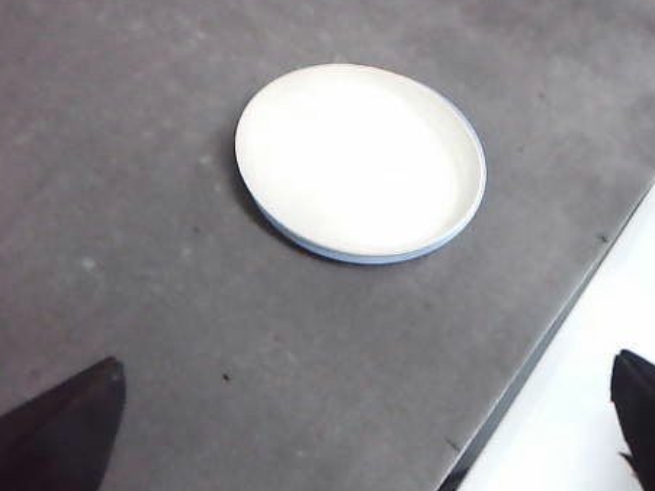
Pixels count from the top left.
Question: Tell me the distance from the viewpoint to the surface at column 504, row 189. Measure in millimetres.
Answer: 560 millimetres

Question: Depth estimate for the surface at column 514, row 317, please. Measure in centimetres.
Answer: 49.6 centimetres

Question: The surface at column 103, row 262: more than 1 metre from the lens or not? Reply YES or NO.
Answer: NO

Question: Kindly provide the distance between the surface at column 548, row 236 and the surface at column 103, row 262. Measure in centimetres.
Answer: 34.9 centimetres

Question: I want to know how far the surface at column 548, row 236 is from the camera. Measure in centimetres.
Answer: 53.6 centimetres

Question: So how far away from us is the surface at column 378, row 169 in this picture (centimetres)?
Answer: 55.2 centimetres

